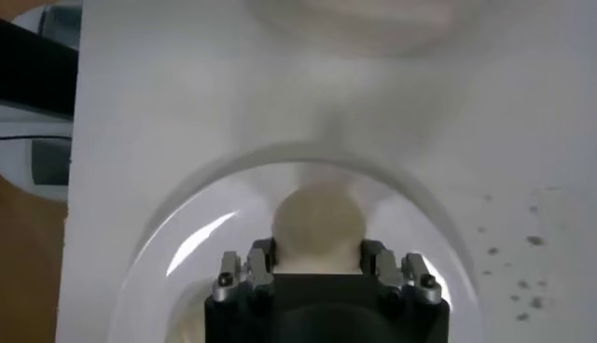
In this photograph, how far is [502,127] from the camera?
318 millimetres

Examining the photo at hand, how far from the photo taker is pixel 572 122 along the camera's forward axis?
31.7 cm

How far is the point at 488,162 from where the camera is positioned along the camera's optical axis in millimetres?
316

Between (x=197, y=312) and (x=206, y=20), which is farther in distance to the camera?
(x=206, y=20)

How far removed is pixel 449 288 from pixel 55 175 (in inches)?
38.85

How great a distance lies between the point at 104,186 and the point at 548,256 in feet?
1.511

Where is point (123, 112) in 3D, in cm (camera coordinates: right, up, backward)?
(-18.8, 6.4, -32.0)

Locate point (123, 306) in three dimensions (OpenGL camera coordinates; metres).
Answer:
(-0.168, -0.126, -0.286)

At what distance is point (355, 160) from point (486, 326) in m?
0.212

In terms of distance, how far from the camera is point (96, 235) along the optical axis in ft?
1.012

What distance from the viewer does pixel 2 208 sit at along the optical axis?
1.059 m

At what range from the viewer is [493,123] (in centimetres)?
31.9

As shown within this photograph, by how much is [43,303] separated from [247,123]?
3.938 ft

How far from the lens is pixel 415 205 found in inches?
12.22

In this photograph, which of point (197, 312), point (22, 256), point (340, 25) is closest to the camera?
point (197, 312)

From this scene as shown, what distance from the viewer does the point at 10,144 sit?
0.807 m

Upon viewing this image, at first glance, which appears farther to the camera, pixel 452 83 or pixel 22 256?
pixel 22 256

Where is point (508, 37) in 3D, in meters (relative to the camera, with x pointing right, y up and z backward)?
(0.222, 0.145, -0.325)

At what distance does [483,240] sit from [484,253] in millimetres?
14

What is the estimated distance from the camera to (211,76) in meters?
0.324

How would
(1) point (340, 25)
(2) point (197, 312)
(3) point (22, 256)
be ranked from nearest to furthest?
(2) point (197, 312)
(1) point (340, 25)
(3) point (22, 256)

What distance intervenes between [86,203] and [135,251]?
0.072m
